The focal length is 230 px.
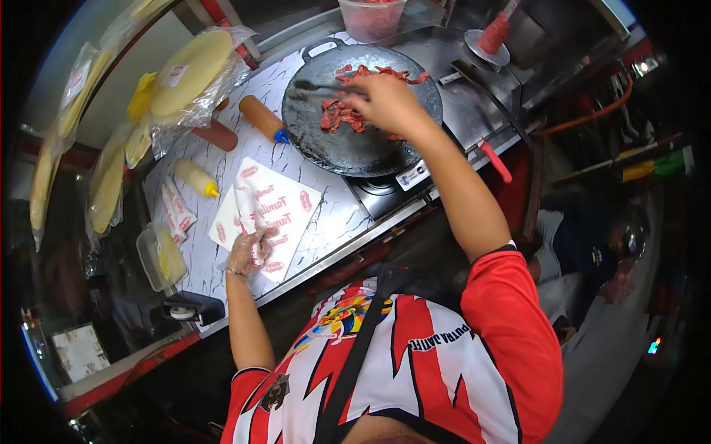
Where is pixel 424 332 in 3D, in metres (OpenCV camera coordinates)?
(0.093, 0.140, 0.262)

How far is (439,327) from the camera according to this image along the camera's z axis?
0.266 m

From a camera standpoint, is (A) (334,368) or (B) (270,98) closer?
(A) (334,368)

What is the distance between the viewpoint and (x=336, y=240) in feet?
1.807

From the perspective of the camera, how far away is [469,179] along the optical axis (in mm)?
284

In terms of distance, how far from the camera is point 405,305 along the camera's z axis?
367 millimetres

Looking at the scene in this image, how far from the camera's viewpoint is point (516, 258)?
0.266 meters

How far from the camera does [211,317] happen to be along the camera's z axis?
19.65 inches

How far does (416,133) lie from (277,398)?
0.394m

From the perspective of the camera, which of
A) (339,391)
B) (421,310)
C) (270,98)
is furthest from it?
(270,98)

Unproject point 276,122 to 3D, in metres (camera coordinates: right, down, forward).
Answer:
(-0.195, -0.258, 0.510)

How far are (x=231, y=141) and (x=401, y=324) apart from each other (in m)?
0.613

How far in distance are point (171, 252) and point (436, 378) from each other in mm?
777

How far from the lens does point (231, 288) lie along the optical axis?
0.458 metres

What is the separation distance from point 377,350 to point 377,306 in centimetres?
11.6

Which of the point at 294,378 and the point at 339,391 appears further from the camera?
the point at 294,378

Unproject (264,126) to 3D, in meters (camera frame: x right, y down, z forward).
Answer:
(-0.228, -0.254, 0.515)

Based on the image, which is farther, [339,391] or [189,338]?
[189,338]

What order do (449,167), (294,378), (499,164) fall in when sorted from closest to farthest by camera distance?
(294,378) < (449,167) < (499,164)

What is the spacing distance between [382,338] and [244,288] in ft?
1.144

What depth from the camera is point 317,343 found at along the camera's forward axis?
319 millimetres

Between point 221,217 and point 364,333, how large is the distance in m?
0.493

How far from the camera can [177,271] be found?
561 millimetres
